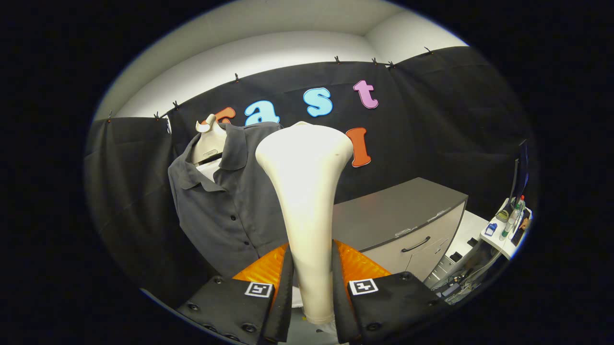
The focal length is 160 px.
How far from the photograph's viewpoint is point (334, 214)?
618 millimetres

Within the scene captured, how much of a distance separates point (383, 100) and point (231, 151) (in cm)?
136.9

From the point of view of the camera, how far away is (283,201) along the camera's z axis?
121 millimetres

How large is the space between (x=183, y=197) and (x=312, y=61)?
1.519 meters

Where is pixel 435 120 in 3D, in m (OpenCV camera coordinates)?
(1.054, -0.562, 0.931)

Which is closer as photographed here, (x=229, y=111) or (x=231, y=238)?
(x=231, y=238)

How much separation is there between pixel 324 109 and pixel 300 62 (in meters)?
0.631

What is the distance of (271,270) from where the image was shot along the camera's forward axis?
8.7 cm

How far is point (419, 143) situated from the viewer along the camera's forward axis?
3.974 feet

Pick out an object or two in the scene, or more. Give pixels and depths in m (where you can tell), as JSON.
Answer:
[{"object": "garment steamer", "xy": [303, 192], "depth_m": 0.115}, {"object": "small white shelf", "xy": [503, 241]}, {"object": "grey cabinet", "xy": [407, 215], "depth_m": 0.479}, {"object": "dark grey shirt", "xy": [225, 201], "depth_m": 0.444}]

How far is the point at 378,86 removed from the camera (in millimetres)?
1120

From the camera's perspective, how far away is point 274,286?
67mm

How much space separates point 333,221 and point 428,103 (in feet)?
4.457

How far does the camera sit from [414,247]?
41.9cm

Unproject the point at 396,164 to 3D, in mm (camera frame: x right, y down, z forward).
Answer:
(779, -153, 1282)

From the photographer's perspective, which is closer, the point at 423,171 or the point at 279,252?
the point at 279,252

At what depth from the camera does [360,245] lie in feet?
1.403

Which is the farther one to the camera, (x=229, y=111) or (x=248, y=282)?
(x=229, y=111)
